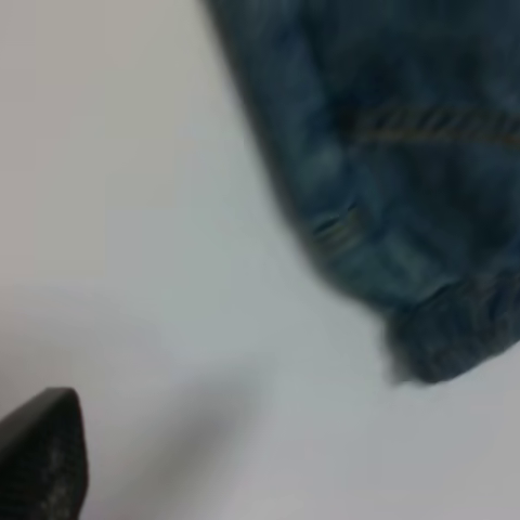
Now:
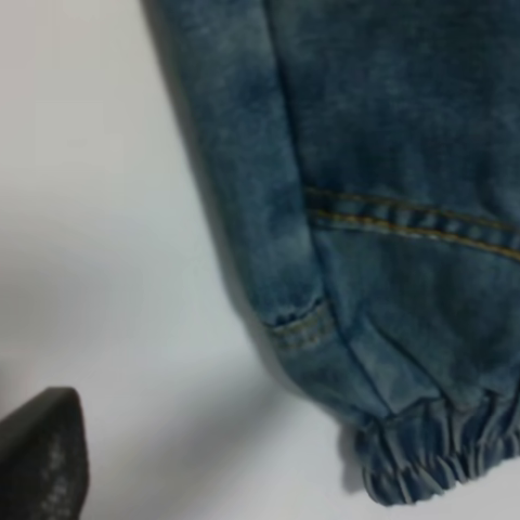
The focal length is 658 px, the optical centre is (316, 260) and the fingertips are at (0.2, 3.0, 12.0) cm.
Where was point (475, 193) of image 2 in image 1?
[467, 88]
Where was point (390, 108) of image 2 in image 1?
[390, 30]
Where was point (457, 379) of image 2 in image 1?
[474, 263]
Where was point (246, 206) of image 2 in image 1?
[288, 130]
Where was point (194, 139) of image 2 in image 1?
[243, 82]
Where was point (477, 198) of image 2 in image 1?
[470, 93]
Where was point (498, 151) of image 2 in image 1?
[483, 49]
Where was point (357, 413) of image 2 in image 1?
[395, 304]
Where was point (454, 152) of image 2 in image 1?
[447, 56]
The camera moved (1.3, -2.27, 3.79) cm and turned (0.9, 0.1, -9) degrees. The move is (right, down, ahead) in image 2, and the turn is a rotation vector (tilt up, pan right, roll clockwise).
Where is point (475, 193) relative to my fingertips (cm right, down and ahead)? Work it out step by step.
Same point in image 1: (467, 88)
Lens distortion: small
Corrected for the turn = (467, 88) rotated by (-0.9, -0.1, 9) degrees = (489, 125)
Disparity in y = 125 - 193 = -68 px
Pixels from centre = 125 - 260 = -135 px
Depth = (focal length * move down - pixels from centre * move ahead) / disparity = (658 * (-2.27) - (-135) * 3.79) / (-68) = (-1493.66 - (-511.65)) / (-68) = -982.01 / (-68) = 14.4 cm
Right of the camera = (x - centre x) * depth / focal length = (475 - 316) * 14.4 / 658 = 3.5 cm
Down from the camera = (y - centre y) * depth / focal length = (193 - 260) * 14.4 / 658 = -1.5 cm
From the fingertips = (right, down, depth) - fingertips = (3.5, -1.5, 14.4) - (0.2, 3.0, 12.0) = (3.3, -4.5, 2.4) cm
Between the fingers? no
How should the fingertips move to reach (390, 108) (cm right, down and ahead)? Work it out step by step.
Same point in image 1: (390, 30)
Lens distortion: small
Corrected for the turn = (390, 30) rotated by (-0.9, -0.1, 9) degrees = (423, 56)
Disparity in y = 56 - 108 = -52 px
Pixels from centre = 56 - 260 = -204 px
Depth = (focal length * move down - pixels from centre * move ahead) / disparity = (658 * (-2.27) - (-204) * 3.79) / (-52) = (-1493.66 - (-773.16)) / (-52) = -720.5 / (-52) = 13.9 cm
Right of the camera = (x - centre x) * depth / focal length = (390 - 316) * 13.9 / 658 = 1.6 cm
Down from the camera = (y - centre y) * depth / focal length = (108 - 260) * 13.9 / 658 = -3.2 cm
From the fingertips = (right, down, depth) - fingertips = (1.6, -3.2, 13.9) - (0.2, 3.0, 12.0) = (1.4, -6.2, 1.9) cm
Between the fingers? no
